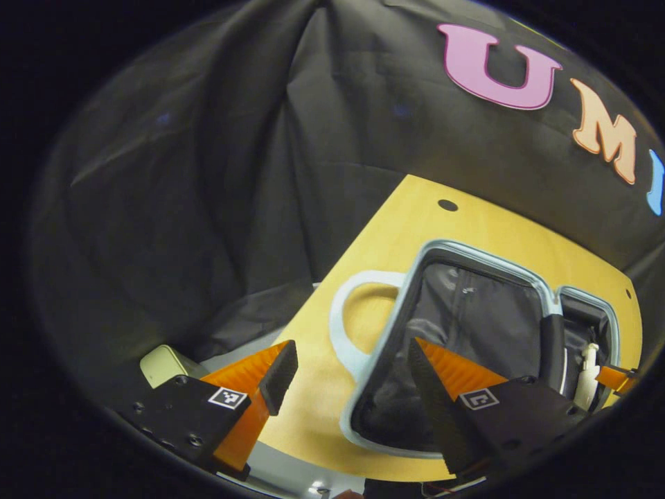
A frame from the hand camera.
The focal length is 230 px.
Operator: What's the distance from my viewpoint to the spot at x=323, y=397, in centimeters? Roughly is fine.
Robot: 18
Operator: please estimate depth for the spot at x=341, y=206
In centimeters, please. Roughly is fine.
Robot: 76
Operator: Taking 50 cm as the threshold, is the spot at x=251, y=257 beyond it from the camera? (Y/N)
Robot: Y
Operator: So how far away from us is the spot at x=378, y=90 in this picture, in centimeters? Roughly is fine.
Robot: 44
